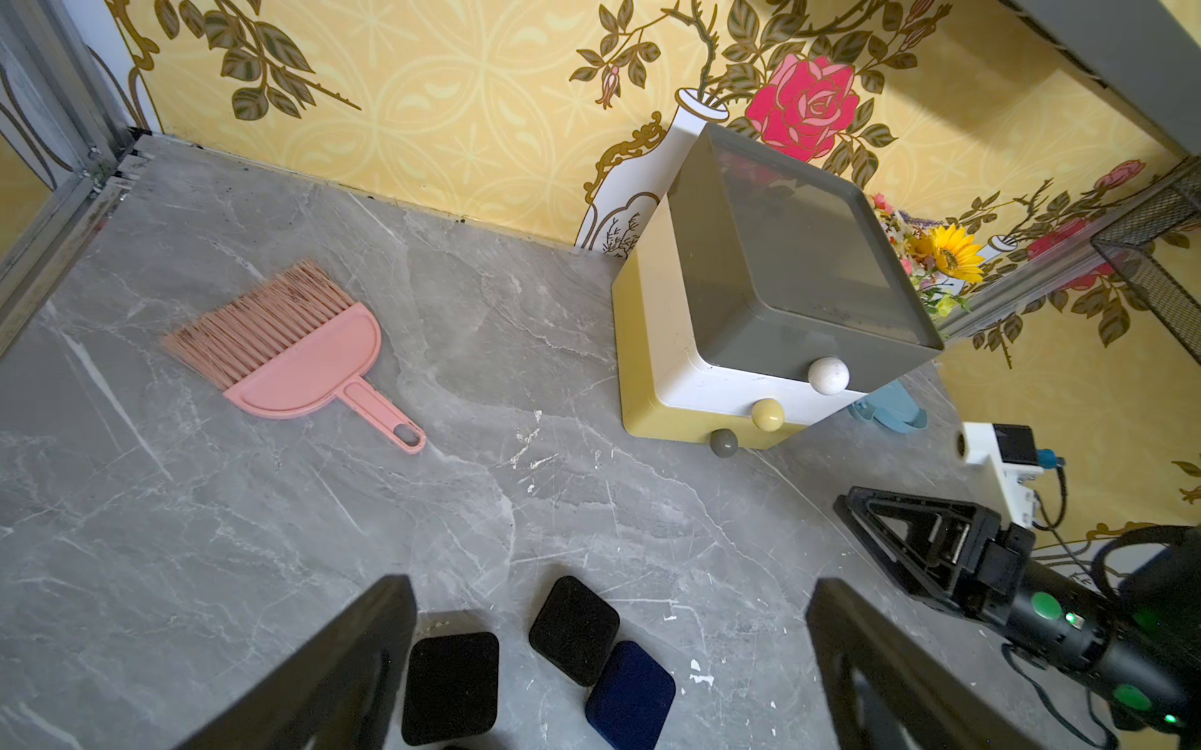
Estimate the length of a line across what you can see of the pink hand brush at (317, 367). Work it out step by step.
True size ≈ 19.2 cm
Opposite edges: (233, 301), (421, 449)
Size in the image = √((421 - 233)² + (449 - 301)²) = 239 px
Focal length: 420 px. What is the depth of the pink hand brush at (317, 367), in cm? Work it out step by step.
Depth = focal length · true size / size in the image = 420 · 19.2 / 239 = 33.7 cm
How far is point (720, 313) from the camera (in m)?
0.317
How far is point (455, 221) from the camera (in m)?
0.489
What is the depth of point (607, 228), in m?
0.558
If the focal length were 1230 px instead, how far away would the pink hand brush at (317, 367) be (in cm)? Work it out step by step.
Depth = focal length · true size / size in the image = 1230 · 19.2 / 239 = 98.8 cm
